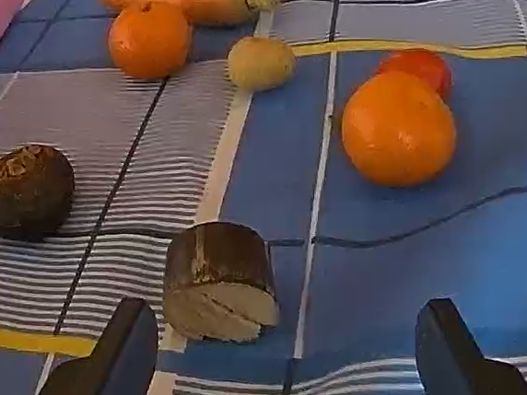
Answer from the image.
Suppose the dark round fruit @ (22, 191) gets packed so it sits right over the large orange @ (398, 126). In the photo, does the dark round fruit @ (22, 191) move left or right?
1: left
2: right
2

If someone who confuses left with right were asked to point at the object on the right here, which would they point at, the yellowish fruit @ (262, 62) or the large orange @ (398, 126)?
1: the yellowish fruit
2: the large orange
1

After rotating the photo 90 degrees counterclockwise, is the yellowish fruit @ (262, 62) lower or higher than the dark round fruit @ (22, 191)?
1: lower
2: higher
2

